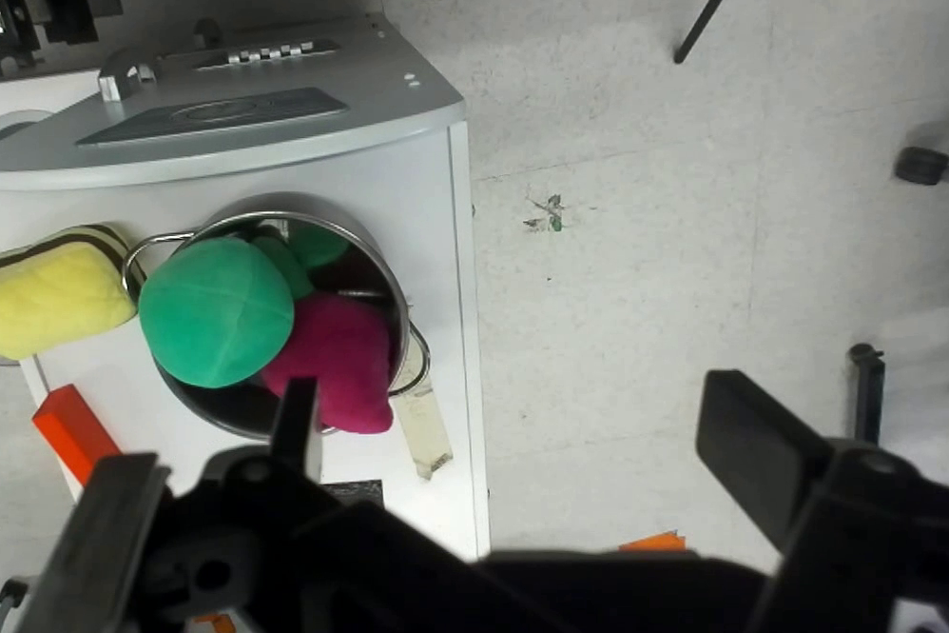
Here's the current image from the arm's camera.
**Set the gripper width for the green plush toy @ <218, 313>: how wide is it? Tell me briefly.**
Probably around 6.2 centimeters.

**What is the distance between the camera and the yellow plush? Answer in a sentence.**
That's 31.5 centimeters.

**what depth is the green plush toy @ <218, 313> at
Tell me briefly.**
Estimated at 27.4 centimeters.

